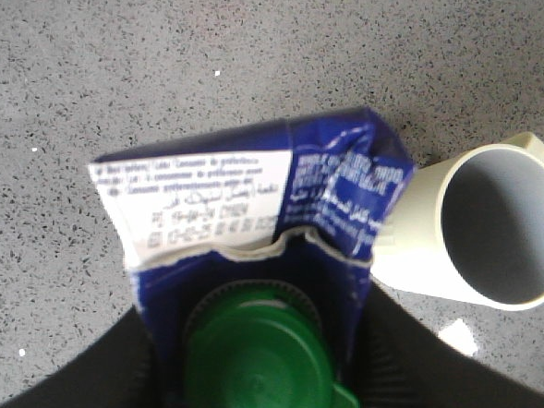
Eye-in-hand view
(1) How much depth separates the surface at (107,302) from the surface at (527,24)? Report lengths in mm.
Solution: About 88 mm
(2) quick q: the surface at (73,54) farther from cam than the surface at (318,170)? Yes or no?
Solution: Yes
(3) Camera distance of the surface at (377,346)? Report lengths in mm.
Solution: About 86 mm
(4) Who's closer to the camera, the surface at (327,260) or the surface at (465,142)?
Solution: The surface at (327,260)
